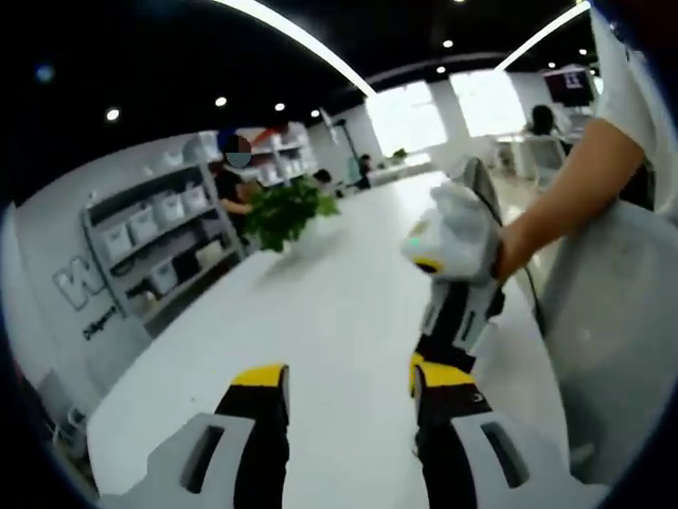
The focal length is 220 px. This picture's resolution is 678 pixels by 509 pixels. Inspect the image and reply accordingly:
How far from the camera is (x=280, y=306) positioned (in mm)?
557

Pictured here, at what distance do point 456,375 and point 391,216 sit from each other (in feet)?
2.84

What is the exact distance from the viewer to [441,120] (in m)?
3.95

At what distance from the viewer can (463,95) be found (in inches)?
138.01

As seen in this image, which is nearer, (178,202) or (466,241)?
(466,241)

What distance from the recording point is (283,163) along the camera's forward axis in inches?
135.35

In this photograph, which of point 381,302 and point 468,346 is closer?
point 468,346

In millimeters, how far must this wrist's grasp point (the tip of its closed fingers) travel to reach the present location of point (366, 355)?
220

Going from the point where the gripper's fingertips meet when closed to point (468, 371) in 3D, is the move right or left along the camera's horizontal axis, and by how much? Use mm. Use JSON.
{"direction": "right", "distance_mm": 104}

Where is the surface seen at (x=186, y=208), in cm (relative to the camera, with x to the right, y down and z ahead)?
(-155.2, -50.5, 175.4)

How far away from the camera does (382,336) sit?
13.43 inches

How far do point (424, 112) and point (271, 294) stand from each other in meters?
5.12

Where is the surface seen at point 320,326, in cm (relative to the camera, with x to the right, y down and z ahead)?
(-5.1, 12.9, 42.7)

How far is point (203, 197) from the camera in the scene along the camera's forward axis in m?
1.94

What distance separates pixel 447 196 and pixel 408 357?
225 millimetres

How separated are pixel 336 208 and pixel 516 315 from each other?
695 millimetres

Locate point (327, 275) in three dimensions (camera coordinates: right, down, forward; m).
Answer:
(-0.052, 0.041, 0.626)

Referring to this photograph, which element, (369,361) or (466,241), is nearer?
(466,241)

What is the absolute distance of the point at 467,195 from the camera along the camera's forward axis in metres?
0.15

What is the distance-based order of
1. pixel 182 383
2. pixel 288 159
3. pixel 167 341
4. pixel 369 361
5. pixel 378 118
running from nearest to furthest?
pixel 369 361 → pixel 182 383 → pixel 167 341 → pixel 288 159 → pixel 378 118

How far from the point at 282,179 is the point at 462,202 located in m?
3.60

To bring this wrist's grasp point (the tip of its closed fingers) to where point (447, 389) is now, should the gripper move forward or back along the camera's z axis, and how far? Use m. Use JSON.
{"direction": "back", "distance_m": 0.042}

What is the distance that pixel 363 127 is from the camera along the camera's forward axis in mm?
4537

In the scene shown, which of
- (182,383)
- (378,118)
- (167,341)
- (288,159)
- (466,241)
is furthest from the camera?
(378,118)

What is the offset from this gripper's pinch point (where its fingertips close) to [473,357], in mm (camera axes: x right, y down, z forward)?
(104, 25, 42)

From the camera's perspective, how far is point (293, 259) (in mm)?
872

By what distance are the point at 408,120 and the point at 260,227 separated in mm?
4848
